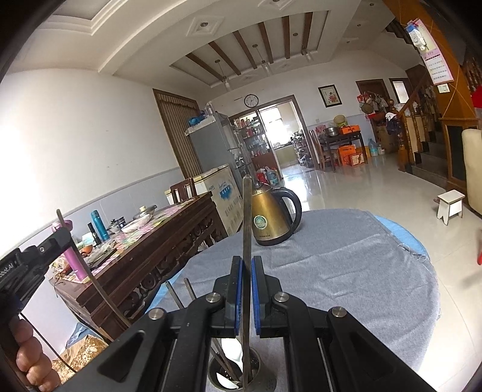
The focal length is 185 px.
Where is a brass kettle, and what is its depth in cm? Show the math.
Pixel: (268, 216)
Endpoints: (276, 244), (277, 186)
Size in the image = √((277 - 276)² + (244 - 186)²) = 58 px
Physical size ≈ 20.6 cm
Distance from the camera = focal length · physical size / size in the image = 185 · 20.6 / 58 = 65.7 cm
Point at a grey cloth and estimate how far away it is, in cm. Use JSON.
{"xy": [346, 270], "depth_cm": 39.7}
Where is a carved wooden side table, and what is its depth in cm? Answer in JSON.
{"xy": [145, 256], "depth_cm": 59.5}
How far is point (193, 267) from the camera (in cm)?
70.1
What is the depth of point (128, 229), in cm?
83.6
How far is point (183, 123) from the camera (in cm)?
297.7
